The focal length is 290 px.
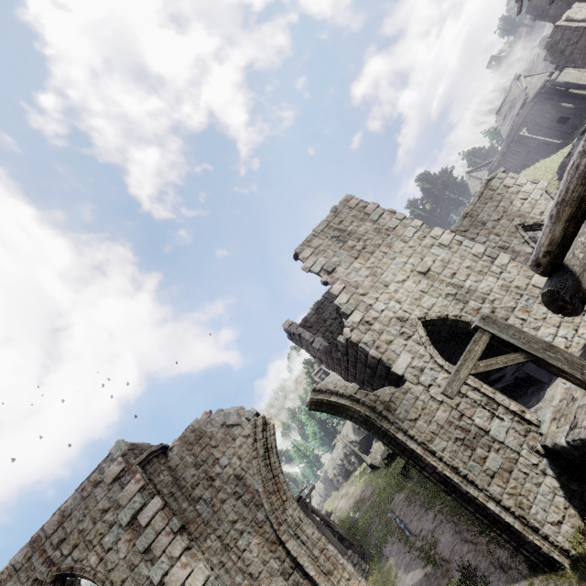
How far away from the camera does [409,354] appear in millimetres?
9453

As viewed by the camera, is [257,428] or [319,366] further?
[319,366]

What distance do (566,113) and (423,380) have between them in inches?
1602

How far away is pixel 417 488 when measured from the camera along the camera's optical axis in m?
16.9

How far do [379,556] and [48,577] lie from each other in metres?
14.8

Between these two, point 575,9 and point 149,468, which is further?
point 575,9

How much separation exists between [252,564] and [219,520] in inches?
52.3

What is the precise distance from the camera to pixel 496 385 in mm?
12180

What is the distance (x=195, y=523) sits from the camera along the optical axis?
797 centimetres

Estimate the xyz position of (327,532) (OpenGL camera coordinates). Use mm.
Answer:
(2001, -13956, -17078)

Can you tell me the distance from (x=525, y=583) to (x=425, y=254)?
9511 millimetres

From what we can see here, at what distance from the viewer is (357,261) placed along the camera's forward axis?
11.7m

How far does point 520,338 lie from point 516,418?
522cm

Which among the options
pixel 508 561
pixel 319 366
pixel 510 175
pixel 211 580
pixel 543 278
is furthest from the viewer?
pixel 319 366

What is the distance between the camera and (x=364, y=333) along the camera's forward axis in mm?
10078

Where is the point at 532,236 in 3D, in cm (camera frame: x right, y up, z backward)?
(1516, 356, -1855)

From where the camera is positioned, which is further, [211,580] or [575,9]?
[575,9]

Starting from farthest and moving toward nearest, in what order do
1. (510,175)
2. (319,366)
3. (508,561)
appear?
(319,366) → (510,175) → (508,561)

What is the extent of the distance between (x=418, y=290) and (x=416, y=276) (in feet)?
1.97

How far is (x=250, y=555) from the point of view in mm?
7559

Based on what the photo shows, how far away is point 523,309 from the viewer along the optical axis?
9578 millimetres

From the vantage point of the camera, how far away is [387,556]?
570 inches

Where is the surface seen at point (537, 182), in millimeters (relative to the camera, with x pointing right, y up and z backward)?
(11256, 5089, -13516)
